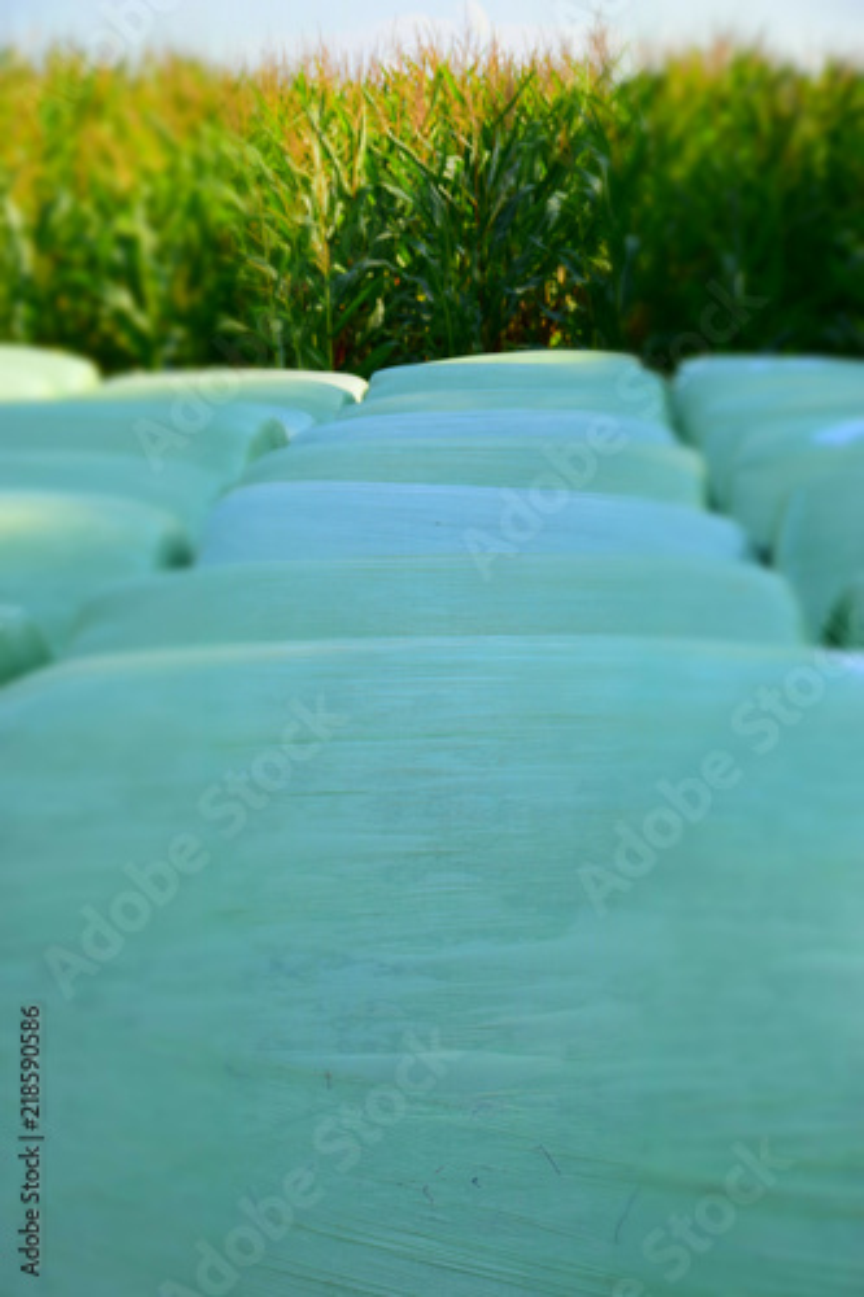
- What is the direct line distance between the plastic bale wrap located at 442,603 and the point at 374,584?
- Just about 0.12 m.
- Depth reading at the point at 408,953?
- Maybe 2.37 m.
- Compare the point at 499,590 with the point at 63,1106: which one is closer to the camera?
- The point at 63,1106, by the look of it.
